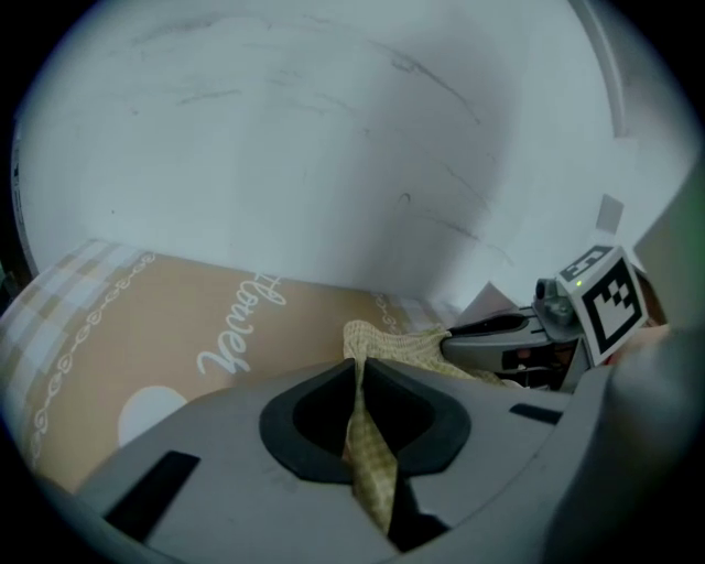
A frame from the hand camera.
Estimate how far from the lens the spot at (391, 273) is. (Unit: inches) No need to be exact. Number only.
9
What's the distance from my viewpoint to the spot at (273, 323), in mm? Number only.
141
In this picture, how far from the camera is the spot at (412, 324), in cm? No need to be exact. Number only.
21
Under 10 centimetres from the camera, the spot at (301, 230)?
No.
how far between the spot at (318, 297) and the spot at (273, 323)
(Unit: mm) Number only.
64
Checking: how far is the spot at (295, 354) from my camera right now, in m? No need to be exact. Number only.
0.13
